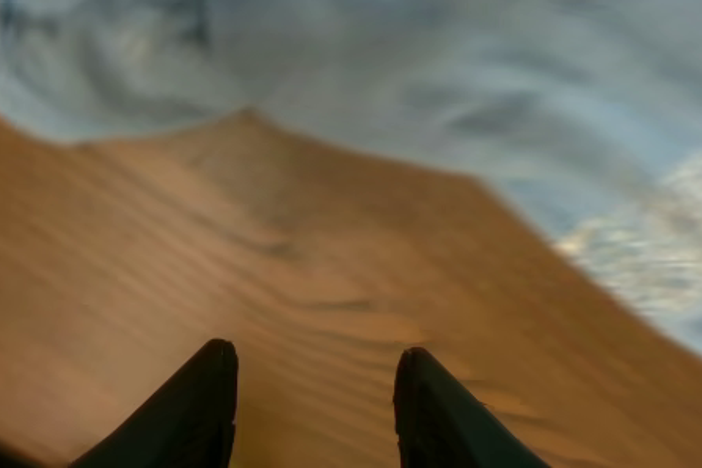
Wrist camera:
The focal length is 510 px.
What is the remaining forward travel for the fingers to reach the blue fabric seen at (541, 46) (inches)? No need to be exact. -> 3 in
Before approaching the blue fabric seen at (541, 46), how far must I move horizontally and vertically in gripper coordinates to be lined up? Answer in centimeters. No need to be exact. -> Right by 6 cm, up by 4 cm
